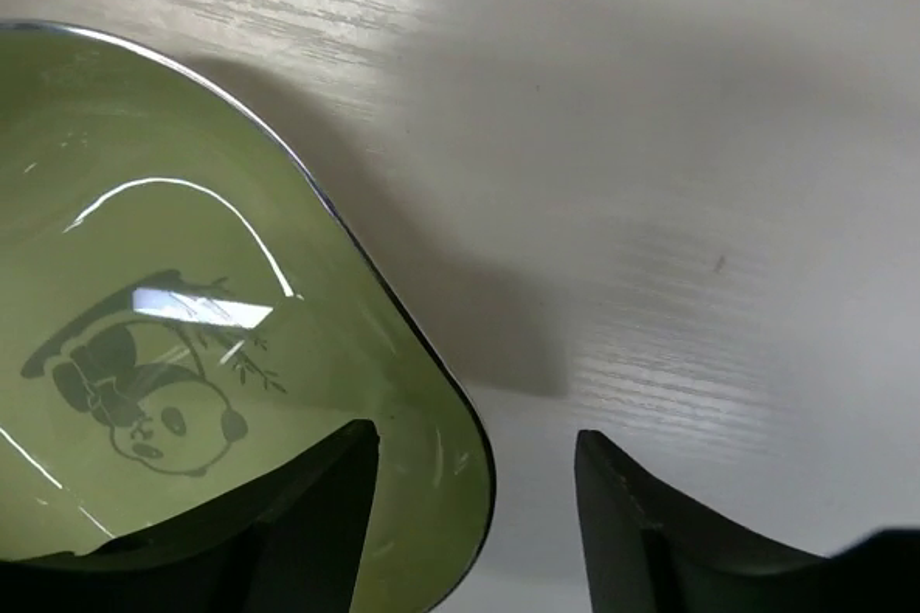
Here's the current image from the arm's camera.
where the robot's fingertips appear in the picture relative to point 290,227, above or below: below
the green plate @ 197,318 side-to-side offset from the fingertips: 6.6cm left
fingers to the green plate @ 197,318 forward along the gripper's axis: 1.9cm
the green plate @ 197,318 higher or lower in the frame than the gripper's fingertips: higher
